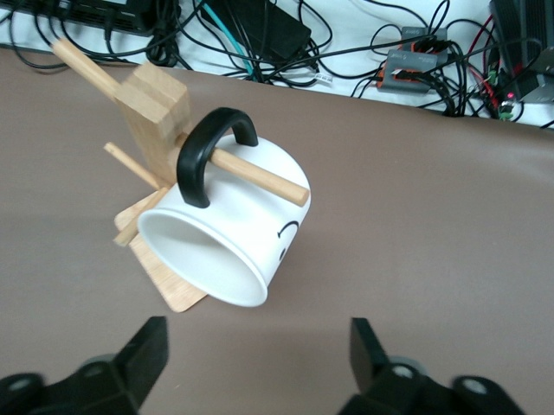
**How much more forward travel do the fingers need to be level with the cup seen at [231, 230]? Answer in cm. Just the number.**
3

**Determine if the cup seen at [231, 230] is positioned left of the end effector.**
Yes

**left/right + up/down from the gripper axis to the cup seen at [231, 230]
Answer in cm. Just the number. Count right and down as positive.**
[-2, -5]

